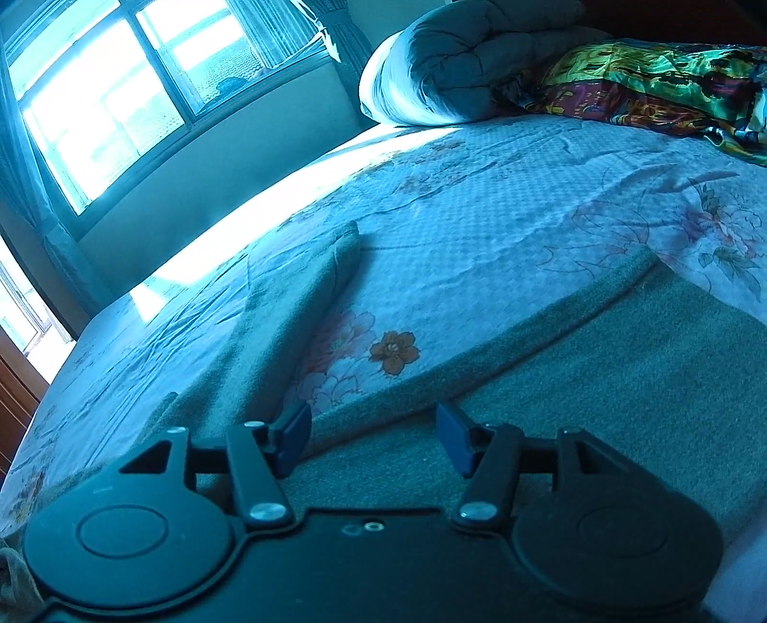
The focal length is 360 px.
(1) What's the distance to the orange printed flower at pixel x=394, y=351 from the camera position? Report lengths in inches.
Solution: The depth is 8.2 in.
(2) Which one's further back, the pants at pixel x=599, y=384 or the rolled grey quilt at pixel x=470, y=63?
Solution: The rolled grey quilt is the farther one.
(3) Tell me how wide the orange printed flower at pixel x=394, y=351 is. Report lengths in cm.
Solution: 2.6 cm, roughly.
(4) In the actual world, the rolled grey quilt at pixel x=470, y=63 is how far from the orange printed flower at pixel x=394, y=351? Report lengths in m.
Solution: That's roughly 0.625 m.
